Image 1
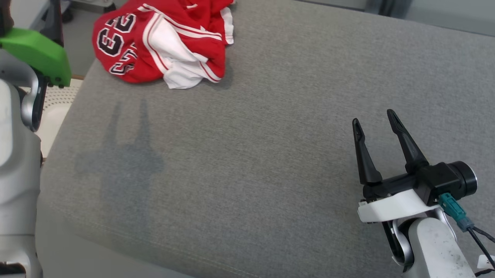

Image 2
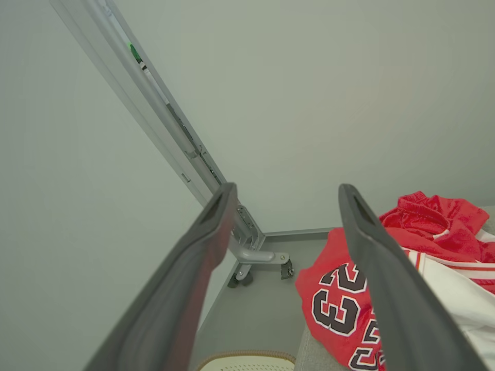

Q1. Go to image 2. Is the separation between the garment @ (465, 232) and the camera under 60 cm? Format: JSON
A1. {"value": true}

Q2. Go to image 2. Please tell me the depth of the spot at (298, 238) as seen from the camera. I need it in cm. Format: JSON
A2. {"value_cm": 99.2}

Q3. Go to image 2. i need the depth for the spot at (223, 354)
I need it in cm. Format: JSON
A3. {"value_cm": 61.2}

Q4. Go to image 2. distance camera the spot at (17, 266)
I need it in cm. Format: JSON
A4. {"value_cm": 50.8}

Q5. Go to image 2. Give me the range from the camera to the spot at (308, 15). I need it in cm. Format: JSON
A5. {"value_cm": 51.1}

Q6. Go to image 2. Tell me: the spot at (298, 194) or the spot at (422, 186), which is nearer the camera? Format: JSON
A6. {"value": "spot at (422, 186)"}

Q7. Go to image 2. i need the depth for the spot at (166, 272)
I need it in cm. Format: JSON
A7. {"value_cm": 6.9}

